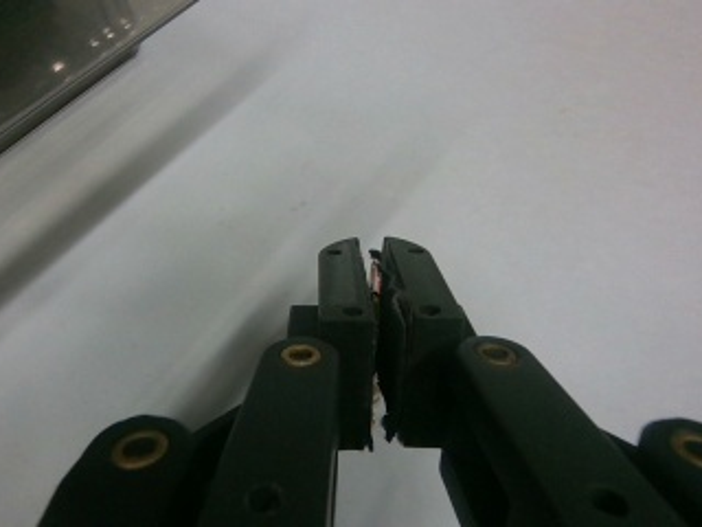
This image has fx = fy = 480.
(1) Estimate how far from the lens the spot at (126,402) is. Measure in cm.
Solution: 12 cm
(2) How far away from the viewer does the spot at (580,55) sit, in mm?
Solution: 190 mm
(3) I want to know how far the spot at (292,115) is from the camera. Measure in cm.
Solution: 16 cm
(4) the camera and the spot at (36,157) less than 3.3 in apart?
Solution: no
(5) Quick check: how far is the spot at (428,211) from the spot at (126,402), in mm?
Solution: 102 mm
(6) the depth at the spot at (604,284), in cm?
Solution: 15 cm
